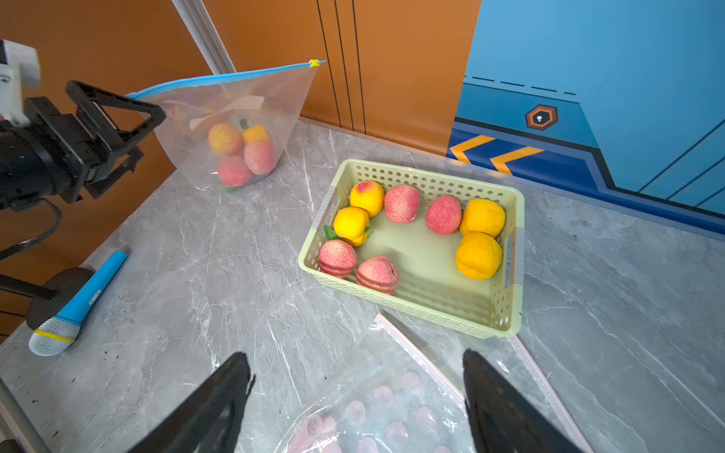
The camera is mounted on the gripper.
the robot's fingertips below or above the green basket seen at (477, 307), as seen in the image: below
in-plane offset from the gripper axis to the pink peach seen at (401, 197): right: 0.075 m / down: 0.067 m
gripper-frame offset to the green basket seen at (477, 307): right: 0.183 m / down: 0.192 m / forward: 0.229 m
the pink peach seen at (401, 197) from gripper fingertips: 0.348 m
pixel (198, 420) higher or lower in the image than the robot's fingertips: lower
